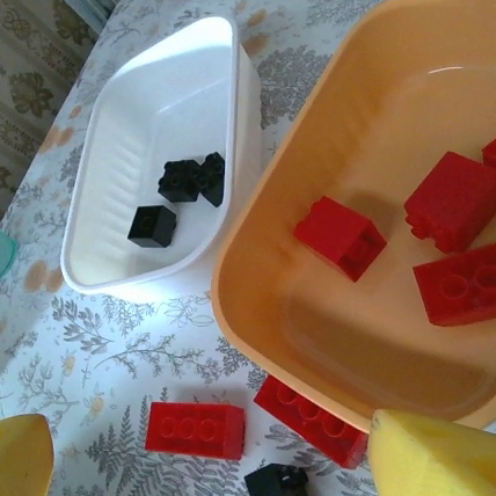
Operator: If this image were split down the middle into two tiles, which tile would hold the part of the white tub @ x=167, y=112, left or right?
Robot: Left
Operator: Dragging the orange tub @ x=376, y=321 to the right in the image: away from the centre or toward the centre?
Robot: Away from the centre
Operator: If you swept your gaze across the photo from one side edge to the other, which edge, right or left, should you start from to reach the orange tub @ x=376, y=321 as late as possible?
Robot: Left
